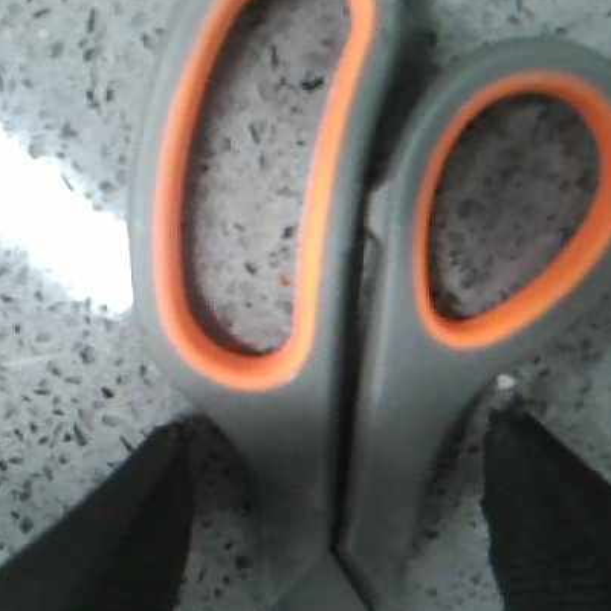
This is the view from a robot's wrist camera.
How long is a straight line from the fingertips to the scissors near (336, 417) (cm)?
0.9 cm.
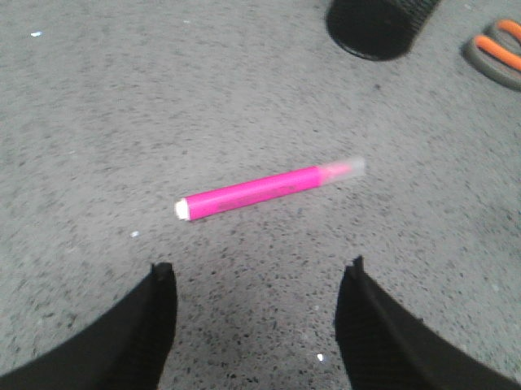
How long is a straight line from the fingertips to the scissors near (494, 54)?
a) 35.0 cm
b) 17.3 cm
a
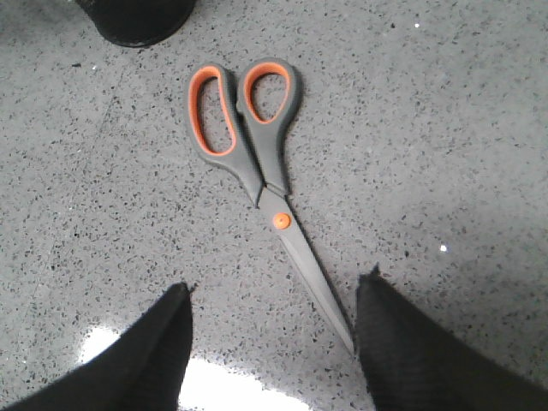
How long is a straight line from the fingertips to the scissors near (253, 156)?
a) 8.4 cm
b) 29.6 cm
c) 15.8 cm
c
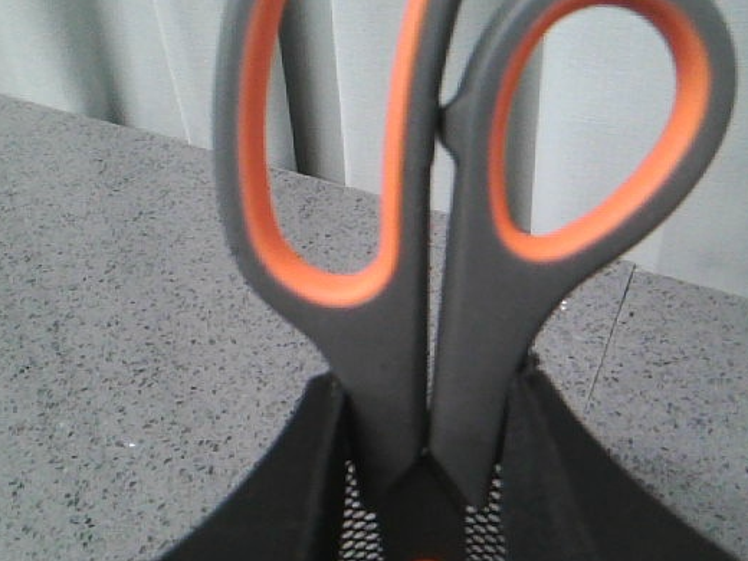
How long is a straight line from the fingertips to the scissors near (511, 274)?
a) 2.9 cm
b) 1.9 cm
a
